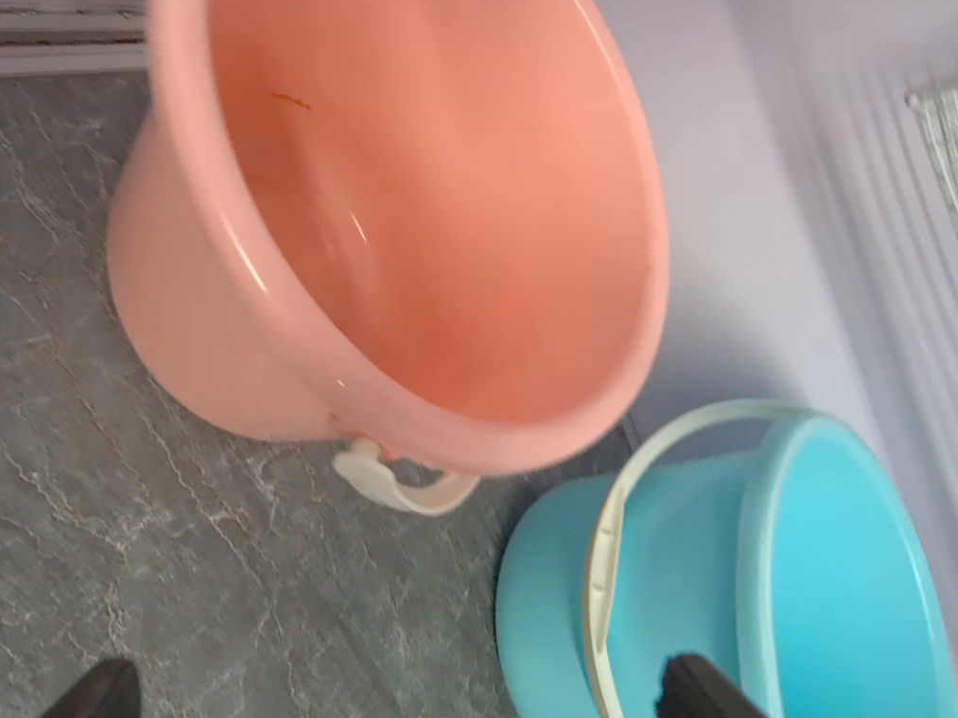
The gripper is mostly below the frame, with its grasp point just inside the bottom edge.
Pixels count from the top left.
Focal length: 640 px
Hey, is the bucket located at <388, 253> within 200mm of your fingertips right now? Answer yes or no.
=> no
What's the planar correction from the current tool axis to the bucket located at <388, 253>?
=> 3mm right, 52mm down
